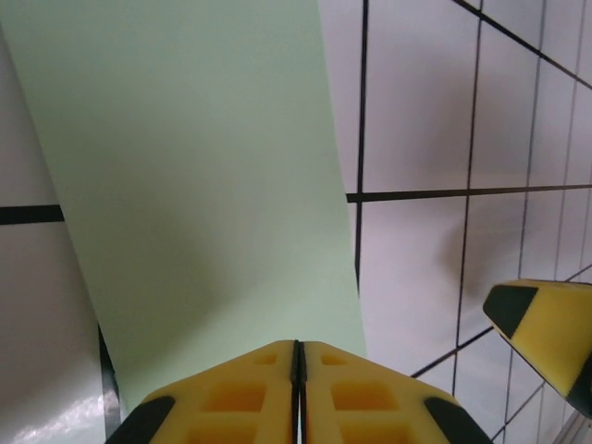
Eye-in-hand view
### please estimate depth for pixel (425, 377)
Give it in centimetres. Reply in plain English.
The picture puts pixel (425, 377) at a depth of 21.0 cm.

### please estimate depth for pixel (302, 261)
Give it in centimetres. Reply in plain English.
The picture puts pixel (302, 261) at a depth of 13.7 cm.

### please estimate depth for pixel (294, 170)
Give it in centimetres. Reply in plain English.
The picture puts pixel (294, 170) at a depth of 13.0 cm.

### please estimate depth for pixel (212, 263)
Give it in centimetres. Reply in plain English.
The picture puts pixel (212, 263) at a depth of 11.3 cm.

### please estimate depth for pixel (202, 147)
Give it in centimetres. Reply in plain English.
The picture puts pixel (202, 147) at a depth of 10.7 cm.

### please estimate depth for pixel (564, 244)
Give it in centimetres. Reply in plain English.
The picture puts pixel (564, 244) at a depth of 36.9 cm.

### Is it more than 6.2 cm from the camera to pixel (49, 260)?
Yes

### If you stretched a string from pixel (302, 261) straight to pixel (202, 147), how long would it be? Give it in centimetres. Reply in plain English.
The 3D distance between pixel (302, 261) and pixel (202, 147) comes to 5.6 cm.

